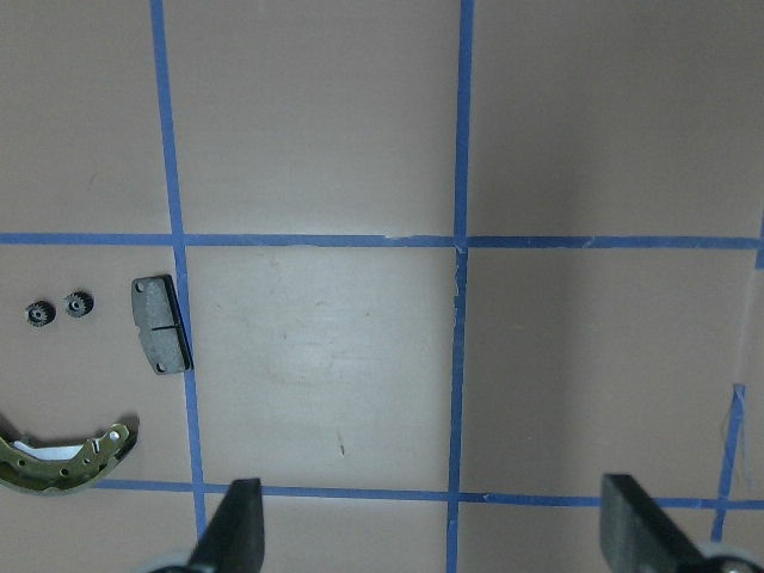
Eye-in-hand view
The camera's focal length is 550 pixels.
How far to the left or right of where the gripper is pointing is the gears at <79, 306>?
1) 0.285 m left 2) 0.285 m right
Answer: 1) 0.285 m left
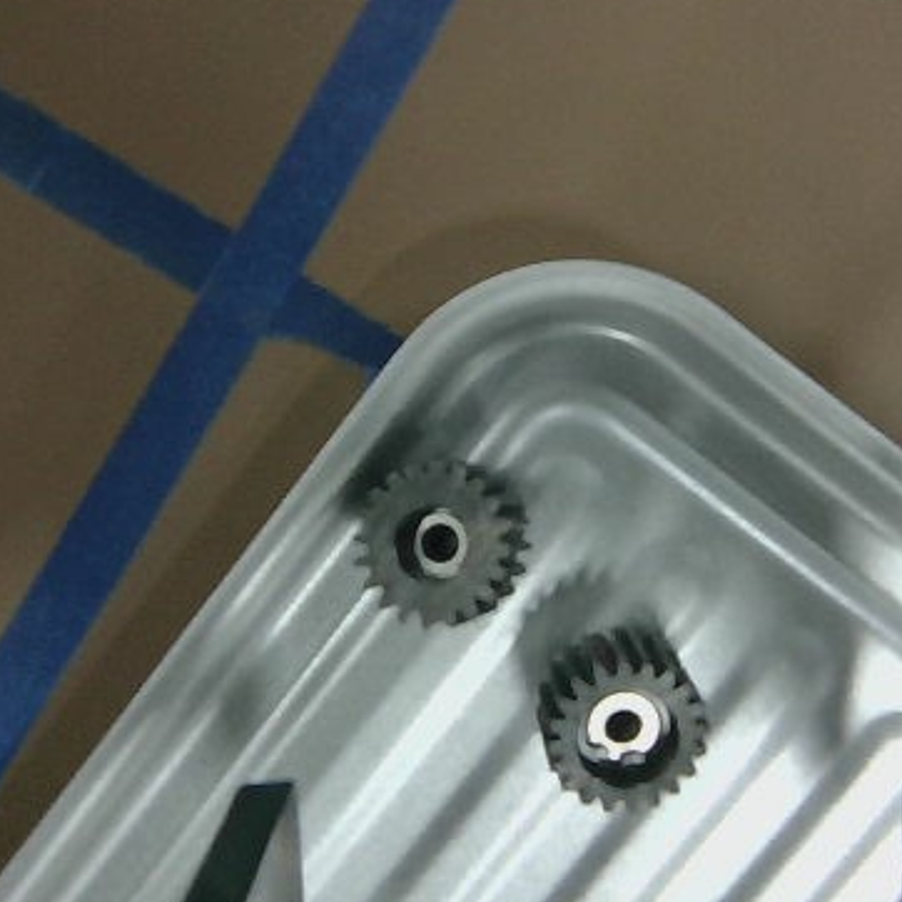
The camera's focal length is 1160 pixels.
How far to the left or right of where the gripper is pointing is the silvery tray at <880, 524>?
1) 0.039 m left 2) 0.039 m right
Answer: 2) 0.039 m right
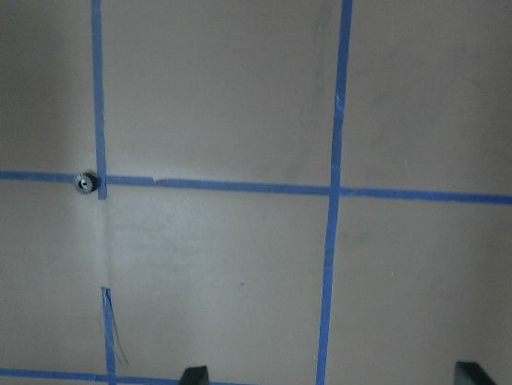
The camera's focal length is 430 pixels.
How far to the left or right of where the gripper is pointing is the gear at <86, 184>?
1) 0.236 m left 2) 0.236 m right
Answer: 1) 0.236 m left
